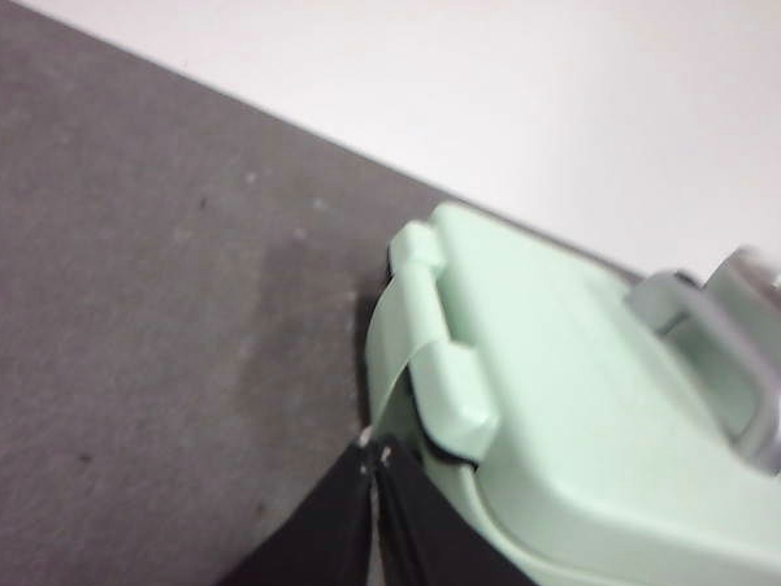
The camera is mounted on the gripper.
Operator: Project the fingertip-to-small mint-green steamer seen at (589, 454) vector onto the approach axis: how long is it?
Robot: 0.092 m.
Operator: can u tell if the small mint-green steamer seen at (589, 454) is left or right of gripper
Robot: Right.
